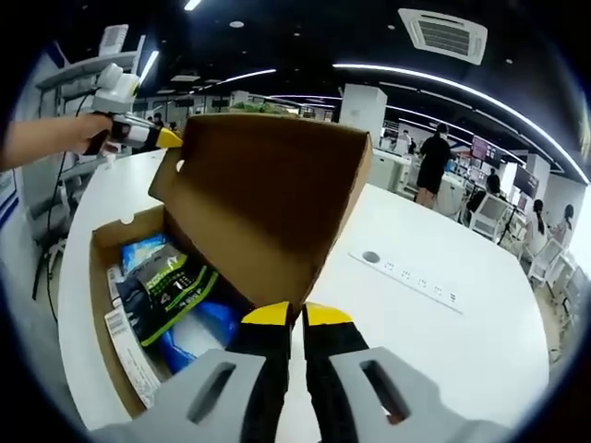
[request] Along the viewing direction, how far away is the spot at pixel 252,163? Report lengths in cm.
[reply] 19.8
[request] distance the raised brown cardboard lid at 263,208 and the spot at pixel 252,163
Report lengths in cm.
[reply] 5.3
[request] Distance of the spot at pixel 352,285 relative to the spot at pixel 411,244? Report lengths in cm.
[reply] 26.1
[request] What's the depth to the raised brown cardboard lid at 263,208? Report lengths in cm.
[reply] 18.4
[request] If I drew a straight line from the spot at pixel 194,77 to the spot at pixel 329,114, how long would it be? Report lengths in cm.
[reply] 453.4
[request] What depth does the camera see the spot at pixel 352,285 at? Report lengths in cm.
[reply] 31.2
[request] Estimate depth: the spot at pixel 329,114. Report lengths in cm.
[reply] 549.5
[request] Looking at this photo, is the spot at pixel 194,77 or the spot at pixel 411,244 farther from where the picture was taken?
[reply] spot at pixel 194,77
